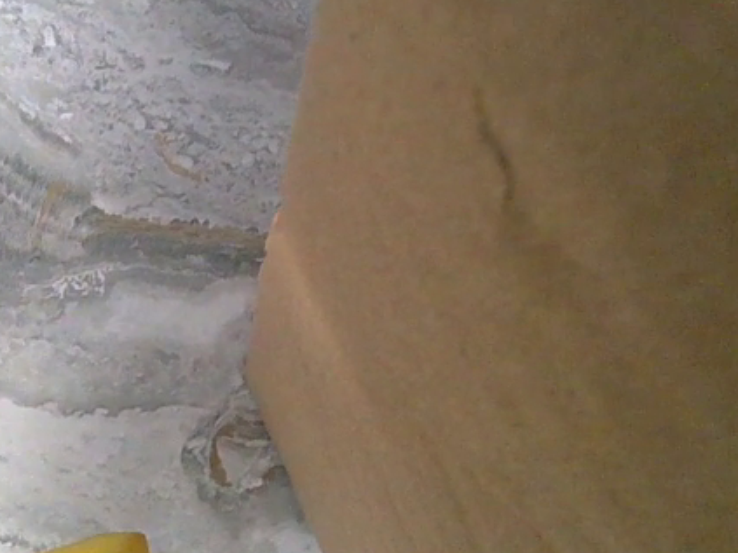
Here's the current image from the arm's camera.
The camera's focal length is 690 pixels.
point (65, 46) camera range (metres)	0.169
distance from point (116, 367) to point (182, 398) (metres)	0.017
point (121, 419) z distance from camera (metres)	0.156
Distance (point (20, 168), point (210, 494)) (metres)	0.091
distance from camera to point (182, 398) (metres)	0.162
Euclidean point (68, 450)–point (121, 419) (metres)	0.013
